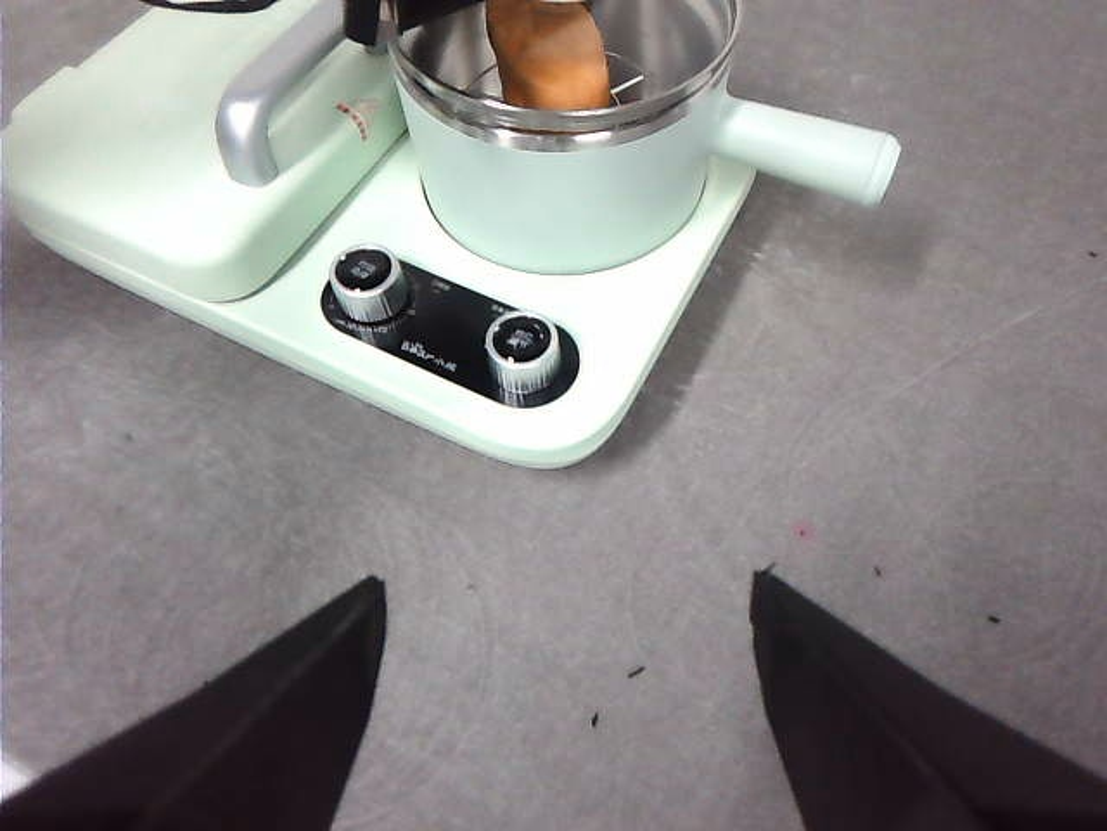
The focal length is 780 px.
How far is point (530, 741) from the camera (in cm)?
33.3
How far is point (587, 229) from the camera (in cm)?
36.2
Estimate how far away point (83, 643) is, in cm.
35.7
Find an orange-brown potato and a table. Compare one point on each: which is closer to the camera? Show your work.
Orange-brown potato: pixel (545, 57), depth ≈ 34.5 cm
Table: pixel (902, 502), depth ≈ 38.5 cm
Compare the depths: 34.5 < 38.5
Answer: orange-brown potato
